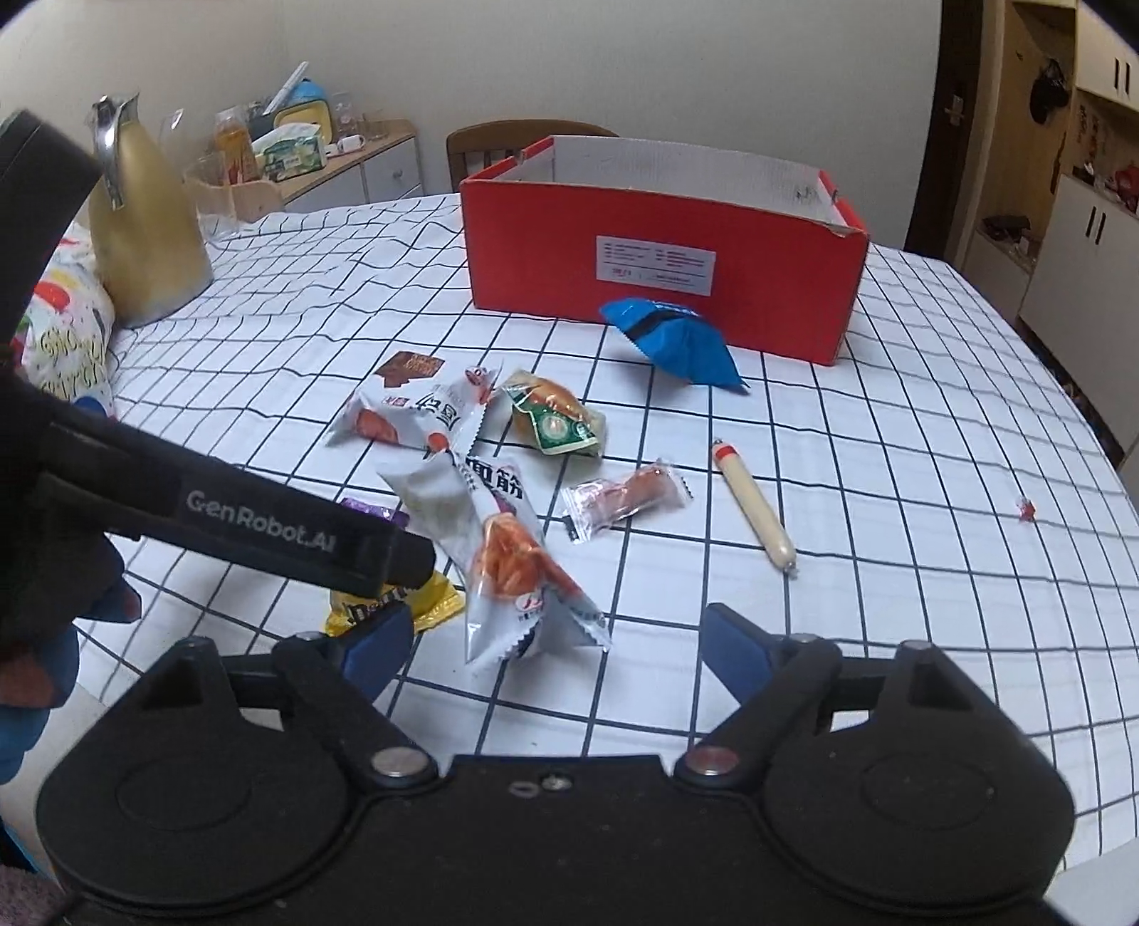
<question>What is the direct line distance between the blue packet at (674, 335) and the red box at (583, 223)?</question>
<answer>roughly 10.4cm</answer>
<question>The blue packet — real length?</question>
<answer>roughly 8.8cm</answer>
